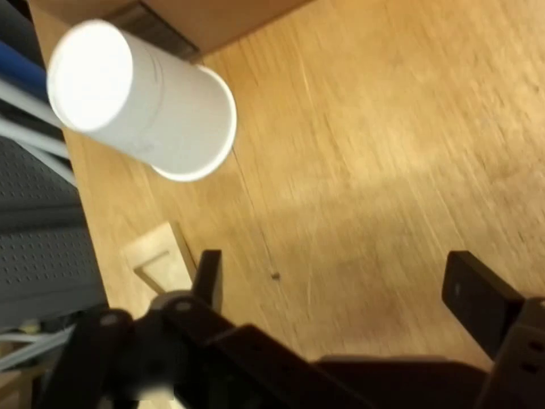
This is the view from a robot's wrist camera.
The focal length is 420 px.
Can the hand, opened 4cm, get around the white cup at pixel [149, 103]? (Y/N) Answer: N.
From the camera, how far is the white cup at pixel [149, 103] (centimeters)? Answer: 23.5
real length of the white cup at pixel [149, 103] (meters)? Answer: 0.131
